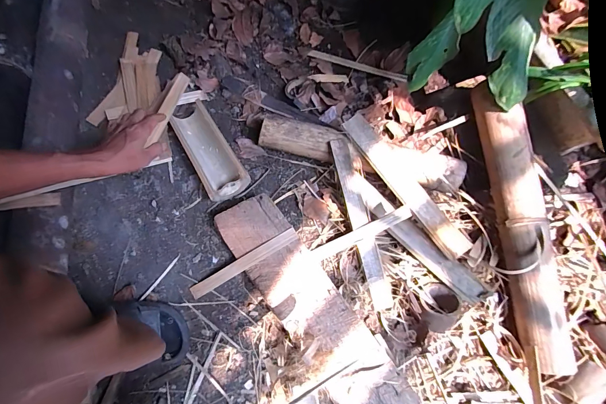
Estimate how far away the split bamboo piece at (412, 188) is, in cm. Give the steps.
Opposite edges: (352, 116), (463, 254)
Real size: about 35.4 cm
Size in pixels = sqrt((463 - 352)^2 + (254 - 116)^2) = 177 px
Focal length: about 330 px
Depth = focal length * real size / size in pixels = 330 * 35.4 / 177 = 66.0 cm
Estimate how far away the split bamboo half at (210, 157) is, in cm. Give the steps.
Opposite edges: (195, 102), (242, 191)
Real size: about 21.6 cm
Size in pixels = sqrt((242 - 195)^2 + (191 - 102)^2) = 101 px
Depth = focal length * real size / size in pixels = 330 * 21.6 / 101 = 70.6 cm
